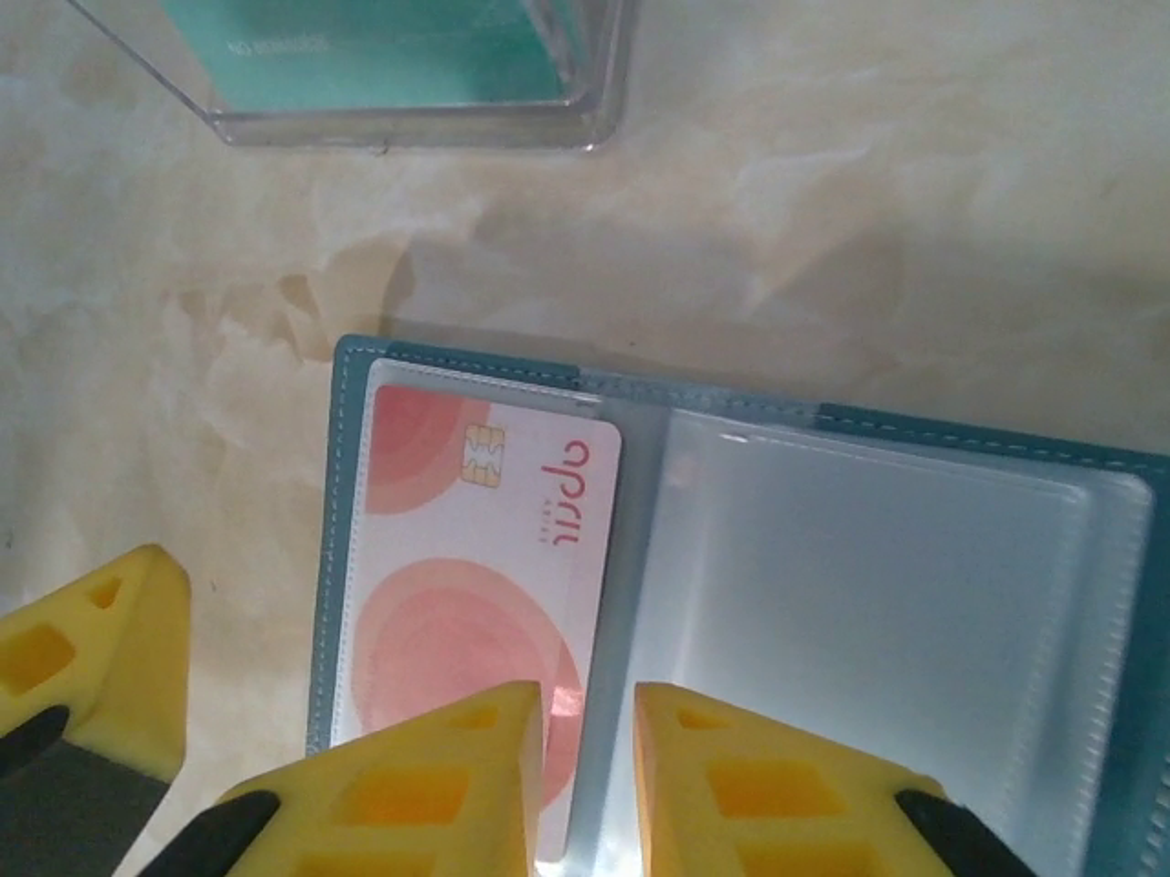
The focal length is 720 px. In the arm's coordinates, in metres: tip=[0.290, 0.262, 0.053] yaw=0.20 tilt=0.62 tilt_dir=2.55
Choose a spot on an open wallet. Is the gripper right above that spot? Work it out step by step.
Open wallet: at (878, 623)
Where the gripper would land: (677, 646)
Offset right in the picture: about 0.032 m
Offset up in the picture: about 0.007 m
Picture right, in the arm's axes = (cos(yaw), sin(yaw)) = (cos(0.20), sin(0.20)) = (0.980, 0.199)
Picture up, in the arm's axes = (-sin(yaw), cos(yaw)) = (-0.199, 0.980)
Move = offset right * picture right + offset up * picture up = 0.032 * (0.980, 0.199) + 0.007 * (-0.199, 0.980) = (0.030, 0.013) m
New position = tip + move = (0.290, 0.262) + (0.030, 0.013) = (0.320, 0.275) m
Distance to move = sqrt(0.030^2 + 0.013^2) = 0.033 m
Lined up (within 0.02 m)? 0.033 >= 0.02, so no
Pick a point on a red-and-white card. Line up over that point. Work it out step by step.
Red-and-white card: at (479, 592)
Where the gripper would land: (677, 646)
Offset right in the picture: about -0.039 m
Offset up in the picture: about 0.006 m
Picture right, in the arm's axes = (cos(yaw), sin(yaw)) = (cos(0.20), sin(0.20)) = (0.980, 0.199)
Picture up, in the arm's axes = (-sin(yaw), cos(yaw)) = (-0.199, 0.980)
Move = offset right * picture right + offset up * picture up = -0.039 * (0.980, 0.199) + 0.006 * (-0.199, 0.980) = (-0.039, -0.002) m
New position = tip + move = (0.290, 0.262) + (-0.039, -0.002) = (0.251, 0.260) m
Distance to move = sqrt((-0.039)^2 + (-0.002)^2) = 0.039 m
Lined up before moving (within 0.02 m)? 0.039 >= 0.02, so no
